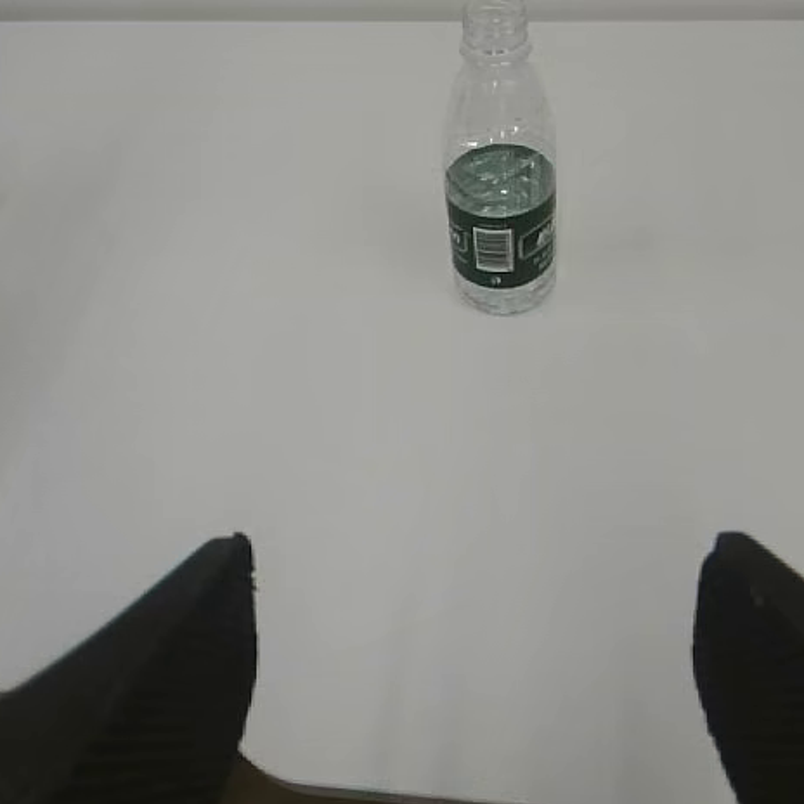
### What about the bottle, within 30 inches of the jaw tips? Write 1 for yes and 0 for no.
1

